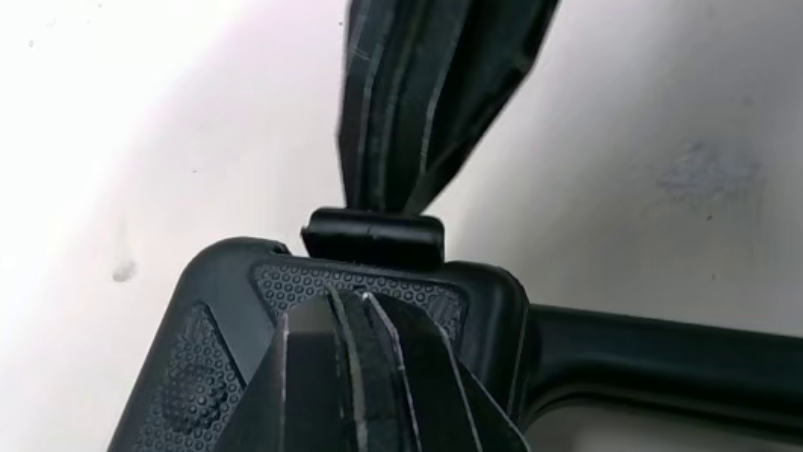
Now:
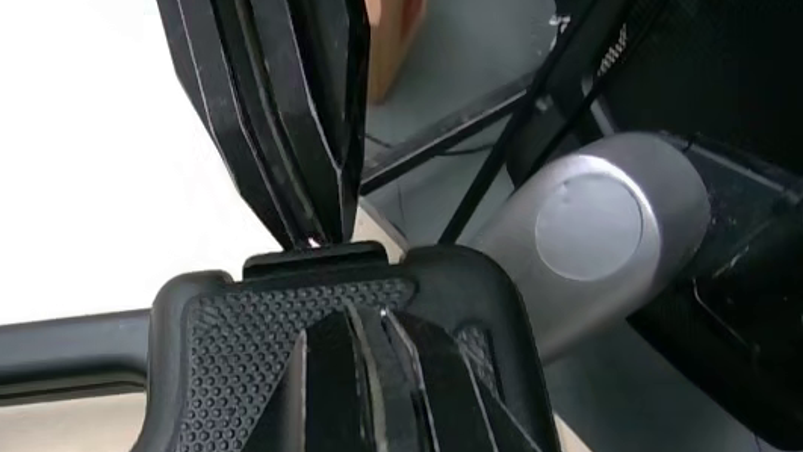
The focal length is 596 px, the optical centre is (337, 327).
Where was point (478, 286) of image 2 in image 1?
moved
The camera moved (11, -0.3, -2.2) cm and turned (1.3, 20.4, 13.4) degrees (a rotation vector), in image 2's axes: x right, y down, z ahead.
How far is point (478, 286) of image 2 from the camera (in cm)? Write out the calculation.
In image 1: it moved, so can't triangulate
Depth by eye ≈ 10.9 cm
